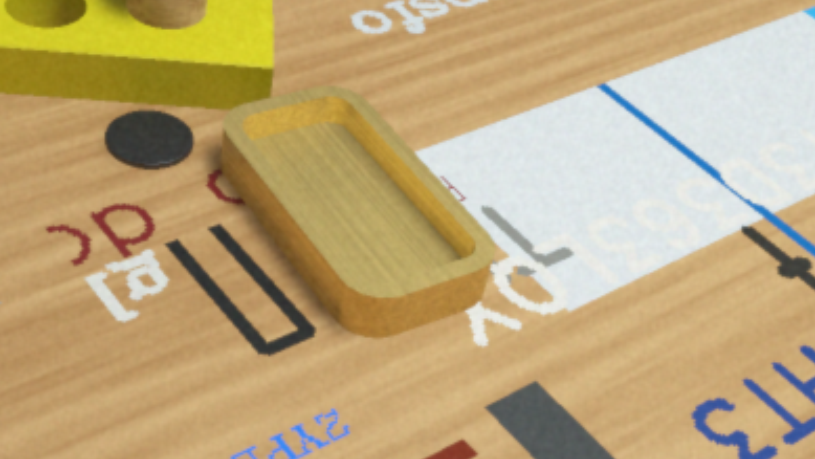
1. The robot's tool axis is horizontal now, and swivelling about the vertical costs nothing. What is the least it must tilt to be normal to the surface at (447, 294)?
0°
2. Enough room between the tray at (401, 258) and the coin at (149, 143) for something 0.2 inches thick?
Yes
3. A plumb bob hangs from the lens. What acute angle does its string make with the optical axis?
50°
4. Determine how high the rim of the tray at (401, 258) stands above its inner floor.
0.3 inches
